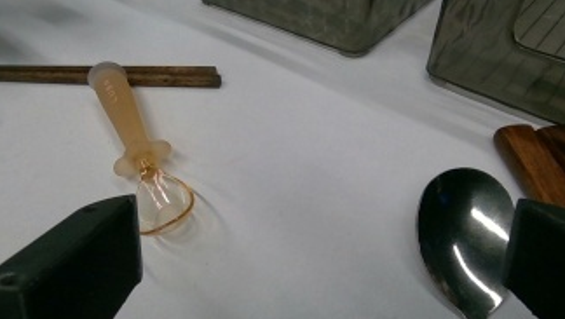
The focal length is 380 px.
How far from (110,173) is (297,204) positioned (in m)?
0.092

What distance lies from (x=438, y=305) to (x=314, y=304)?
0.135 feet

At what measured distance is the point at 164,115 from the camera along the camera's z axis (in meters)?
0.206

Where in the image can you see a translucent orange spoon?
[133, 150]

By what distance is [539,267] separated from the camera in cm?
7.7

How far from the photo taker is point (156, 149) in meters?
0.175

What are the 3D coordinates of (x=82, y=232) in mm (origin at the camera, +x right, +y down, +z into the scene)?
(-37, 14, 69)

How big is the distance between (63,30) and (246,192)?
0.224m

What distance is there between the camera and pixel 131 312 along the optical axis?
131mm

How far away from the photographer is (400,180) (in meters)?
0.161

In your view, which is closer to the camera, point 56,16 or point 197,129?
point 197,129

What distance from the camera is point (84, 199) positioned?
169mm

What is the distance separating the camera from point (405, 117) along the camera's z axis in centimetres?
18.8

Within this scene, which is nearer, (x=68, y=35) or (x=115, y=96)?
(x=115, y=96)

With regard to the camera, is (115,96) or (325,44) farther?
(325,44)

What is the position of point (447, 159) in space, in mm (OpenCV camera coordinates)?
(73, 0, 168)

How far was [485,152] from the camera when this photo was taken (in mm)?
169

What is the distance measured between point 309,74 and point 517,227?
15.6 cm
